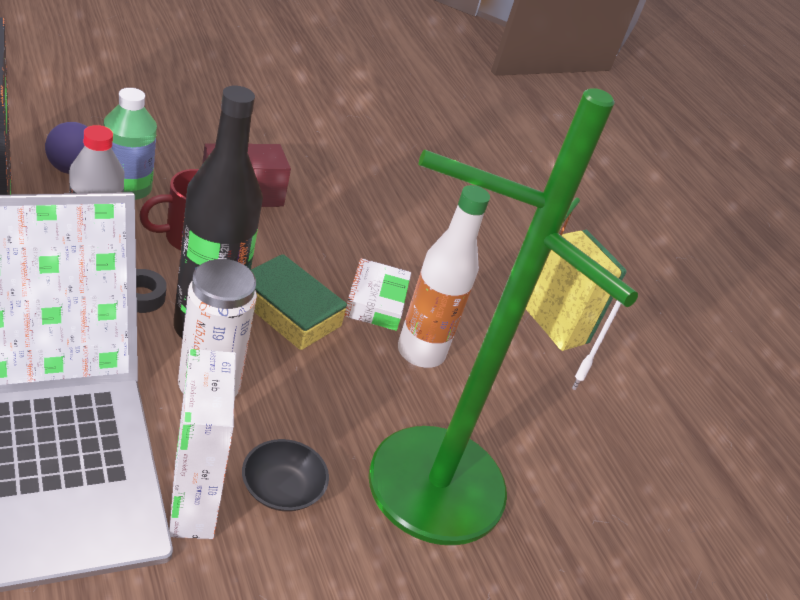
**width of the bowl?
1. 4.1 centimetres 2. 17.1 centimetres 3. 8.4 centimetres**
3.

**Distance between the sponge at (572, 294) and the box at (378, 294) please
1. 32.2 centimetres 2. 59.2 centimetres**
1.

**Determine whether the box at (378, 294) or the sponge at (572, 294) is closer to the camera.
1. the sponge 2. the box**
1.

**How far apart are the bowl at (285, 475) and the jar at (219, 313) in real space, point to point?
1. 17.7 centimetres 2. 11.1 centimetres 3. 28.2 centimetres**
1.

